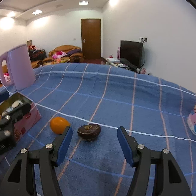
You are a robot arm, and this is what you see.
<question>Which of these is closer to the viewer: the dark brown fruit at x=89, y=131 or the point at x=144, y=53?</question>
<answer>the dark brown fruit at x=89, y=131</answer>
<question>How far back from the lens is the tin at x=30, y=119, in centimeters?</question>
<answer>16.5 cm</answer>
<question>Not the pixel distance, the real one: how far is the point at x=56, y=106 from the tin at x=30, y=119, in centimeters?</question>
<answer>8.6 cm</answer>
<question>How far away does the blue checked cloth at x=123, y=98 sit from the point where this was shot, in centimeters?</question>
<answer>26.2 cm</answer>
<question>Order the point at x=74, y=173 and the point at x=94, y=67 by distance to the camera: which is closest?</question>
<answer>the point at x=74, y=173</answer>
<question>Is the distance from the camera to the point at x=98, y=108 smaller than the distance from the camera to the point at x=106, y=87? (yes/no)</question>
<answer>yes</answer>
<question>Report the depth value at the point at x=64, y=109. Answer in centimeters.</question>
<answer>22.4 cm</answer>
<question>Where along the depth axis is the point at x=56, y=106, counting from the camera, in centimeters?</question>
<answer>23.6 cm</answer>
